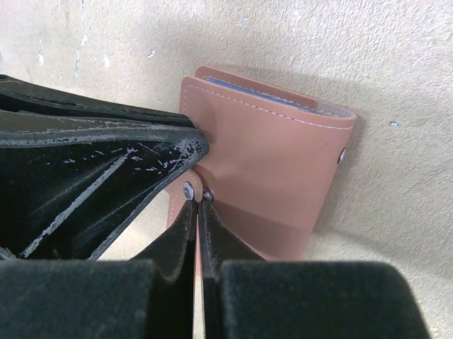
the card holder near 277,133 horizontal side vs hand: right
